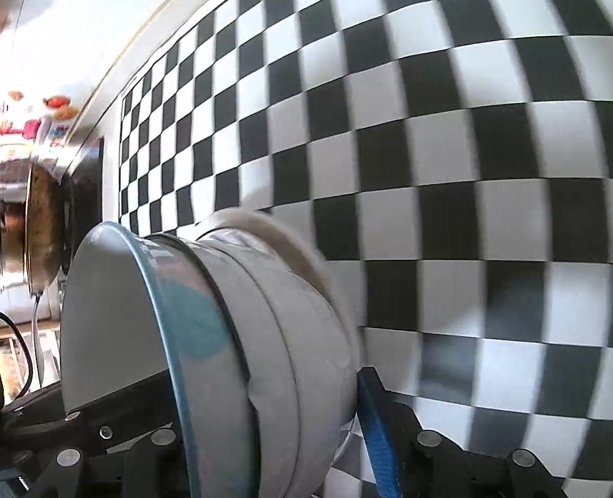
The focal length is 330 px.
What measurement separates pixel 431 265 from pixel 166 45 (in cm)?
45.4

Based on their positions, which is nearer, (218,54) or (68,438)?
(68,438)

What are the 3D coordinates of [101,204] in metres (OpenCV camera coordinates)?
(-0.410, -0.103, 0.571)

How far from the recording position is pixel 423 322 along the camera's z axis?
0.18 meters

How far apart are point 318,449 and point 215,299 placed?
0.192ft

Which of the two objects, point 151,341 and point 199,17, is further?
point 199,17

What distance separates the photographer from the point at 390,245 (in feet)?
0.66

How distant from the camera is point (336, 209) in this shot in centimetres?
22.5

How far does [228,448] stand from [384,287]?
15.2 cm

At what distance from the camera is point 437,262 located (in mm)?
180

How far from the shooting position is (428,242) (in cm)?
18.3

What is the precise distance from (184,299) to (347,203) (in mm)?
157

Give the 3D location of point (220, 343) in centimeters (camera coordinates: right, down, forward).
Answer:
(-2.2, 2.4, 8.0)

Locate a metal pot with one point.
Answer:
(23, 232)

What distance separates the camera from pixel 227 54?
29.7 centimetres

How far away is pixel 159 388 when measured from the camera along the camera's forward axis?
0.13m

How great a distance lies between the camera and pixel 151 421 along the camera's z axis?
0.12 m

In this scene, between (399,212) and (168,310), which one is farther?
(399,212)
